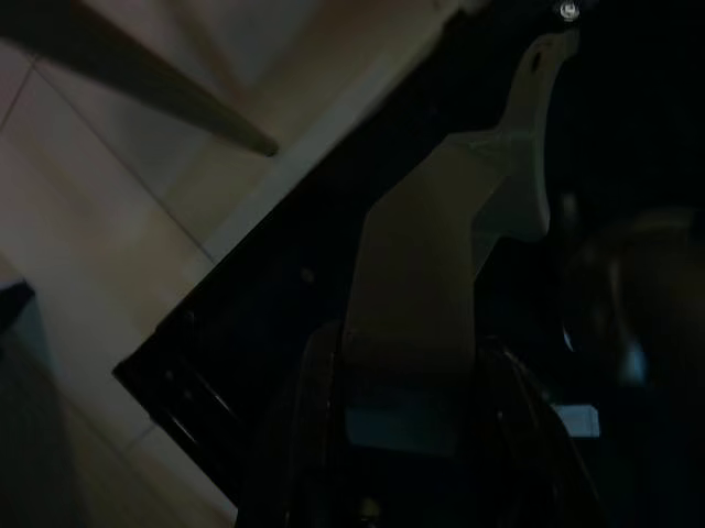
The z-distance from the camera to the point at (366, 398) is 0.088 m.
A string stretched from the point at (359, 312) to the point at (86, 431) would measure 0.969 m.
In this image, the depth of the point at (425, 343) is roughly 0.087 m.
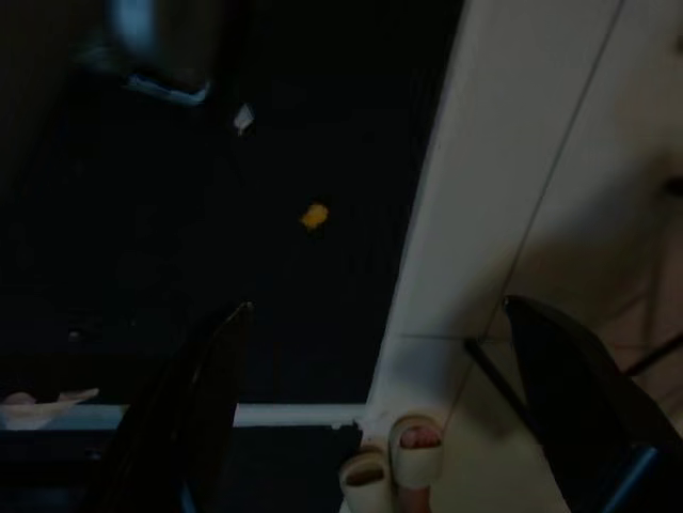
The z-distance from the camera to the point at (347, 217) is 0.591 m.
A string stretched from the point at (211, 145) to the point at (589, 249) would measure 0.692 m.
In this image, the depth of the point at (404, 87) is roughly 0.548 m.
